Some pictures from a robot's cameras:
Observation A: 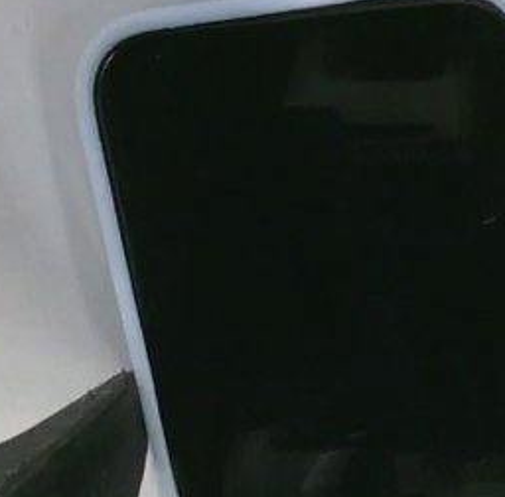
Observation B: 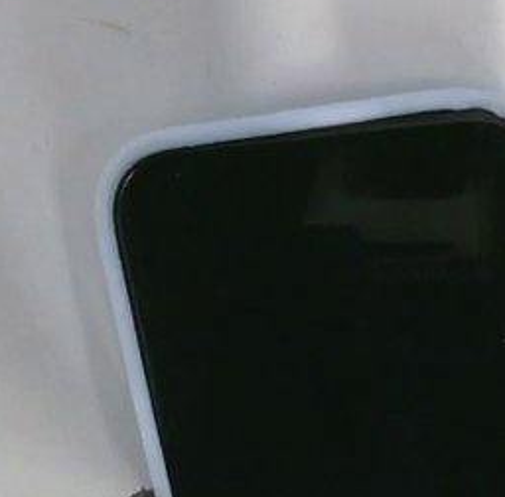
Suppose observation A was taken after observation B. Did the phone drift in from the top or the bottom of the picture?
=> the bottom
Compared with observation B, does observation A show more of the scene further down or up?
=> down
